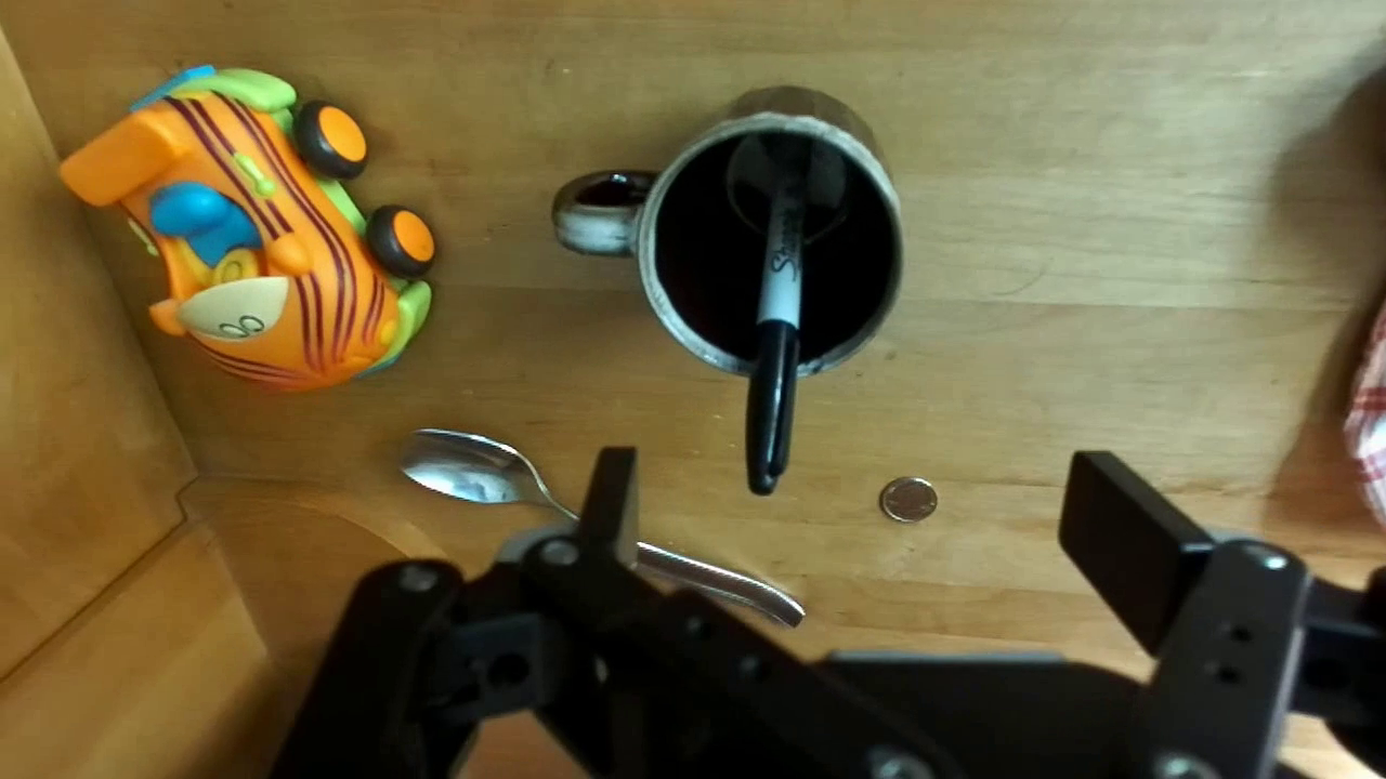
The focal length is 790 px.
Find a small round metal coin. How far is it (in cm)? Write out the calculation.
Position in the image: (909, 498)
Endpoints: (879, 494), (936, 505)
Size in the image = √((936 - 879)² + (505 - 494)²) = 58 px
Physical size ≈ 2.6 cm
Distance from the camera = focal length × physical size / size in the image = 790 × 2.6 / 58 = 35.4 cm
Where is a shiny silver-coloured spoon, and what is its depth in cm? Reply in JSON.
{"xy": [467, 467], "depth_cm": 36.3}
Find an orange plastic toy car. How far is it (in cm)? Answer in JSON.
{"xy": [286, 260], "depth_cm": 27.4}
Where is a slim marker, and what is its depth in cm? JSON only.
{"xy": [776, 335], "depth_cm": 22.6}
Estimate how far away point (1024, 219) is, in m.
0.286
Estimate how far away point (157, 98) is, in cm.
27.8
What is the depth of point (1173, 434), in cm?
31.8
